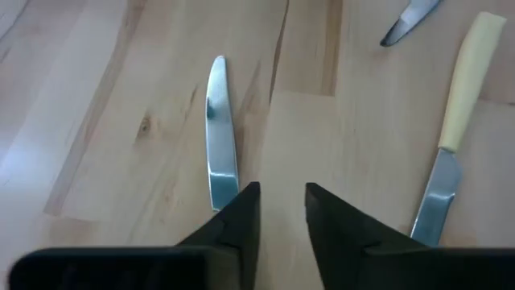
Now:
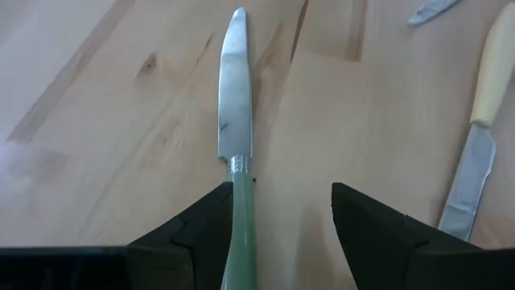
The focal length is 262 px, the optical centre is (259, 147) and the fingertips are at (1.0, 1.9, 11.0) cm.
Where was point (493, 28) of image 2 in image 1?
[465, 41]
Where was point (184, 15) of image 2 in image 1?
[169, 70]
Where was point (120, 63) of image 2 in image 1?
[120, 128]
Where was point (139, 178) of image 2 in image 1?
[151, 235]
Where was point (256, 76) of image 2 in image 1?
[238, 125]
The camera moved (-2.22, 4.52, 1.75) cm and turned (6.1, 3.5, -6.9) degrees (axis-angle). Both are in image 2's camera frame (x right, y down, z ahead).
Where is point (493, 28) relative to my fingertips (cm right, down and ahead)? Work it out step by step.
In image 1: (465, 41)
Lens distortion: small
With the camera's turn undone = (465, 41) rotated by (-6.1, -3.5, 6.9) degrees = (443, 98)
Shift in y = 98 − 28 = 70 px
Pixels from centre = 98 − 147 = -49 px
Depth = (focal length × move down − pixels from centre × move ahead) ÷ shift = (262 × 4.52 − (-49) × 1.75) ÷ 70 = (1184.24 − (-85.75)) ÷ 70 = 1269.99 ÷ 70 = 18.1 cm
Right of the camera ≈ 16.4 cm
Down from the camera ≈ -8.3 cm
From the fingertips = (right, down, depth) − fingertips = (16.4, -8.3, 18.1) − (1.0, 1.9, 11.0) = (15.4, -10.2, 7.1) cm
Would the fingertips close on that exact spot? no
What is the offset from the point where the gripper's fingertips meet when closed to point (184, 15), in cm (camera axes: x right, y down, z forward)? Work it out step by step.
In image 1: (169, 70)
Lens distortion: small
With the camera's turn undone = (169, 70) rotated by (-6.1, -3.5, 6.9) degrees = (162, 87)
Shift in y = 87 − 15 = 72 px
Pixels from centre = 87 − 147 = -60 px
Depth = (focal length × move down − pixels from centre × move ahead) ÷ shift = (262 × 4.52 − (-60) × 1.75) ÷ 72 = (1184.24 − (-105)) ÷ 72 = 1289.24 ÷ 72 = 17.9 cm
Right of the camera = (x − centre x) × depth ÷ focal length = (184 − 259) × 17.9 ÷ 262 = -5.1 cm
Down from the camera = (y − centre y) × depth ÷ focal length = (15 − 147) × 17.9 ÷ 262 = -9.0 cm
From the fingertips = (right, down, depth) − fingertips = (-5.1, -9.0, 17.9) − (1.0, 1.9, 11.0) = (-6.1, -10.9, 6.9) cm
Would the fingertips close on that exact spot? no
